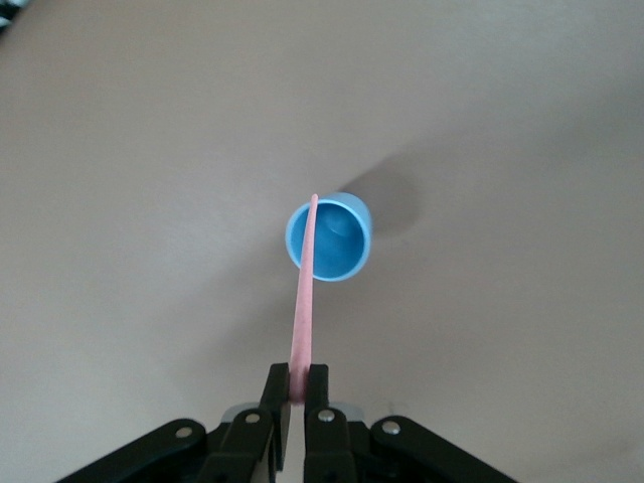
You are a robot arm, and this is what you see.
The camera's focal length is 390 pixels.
Prompt: So how far away from us is the stick in this picture? In meters, please. Return JSON.
Response: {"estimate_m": 0.198}

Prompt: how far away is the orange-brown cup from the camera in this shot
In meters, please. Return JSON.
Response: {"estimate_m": null}

